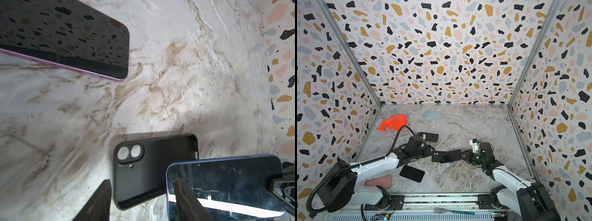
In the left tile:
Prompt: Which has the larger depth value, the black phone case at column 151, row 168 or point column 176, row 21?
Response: point column 176, row 21

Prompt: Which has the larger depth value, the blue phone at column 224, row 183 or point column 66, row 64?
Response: the blue phone at column 224, row 183

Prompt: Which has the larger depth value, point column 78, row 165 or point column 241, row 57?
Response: point column 241, row 57

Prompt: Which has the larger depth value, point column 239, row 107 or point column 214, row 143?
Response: point column 239, row 107

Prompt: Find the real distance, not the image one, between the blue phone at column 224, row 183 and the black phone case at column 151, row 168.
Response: 3.5 in

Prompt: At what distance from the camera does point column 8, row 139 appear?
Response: 4.0 in

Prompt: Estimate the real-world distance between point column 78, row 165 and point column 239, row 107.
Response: 15.2 in

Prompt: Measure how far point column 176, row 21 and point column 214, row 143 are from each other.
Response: 9.2 in

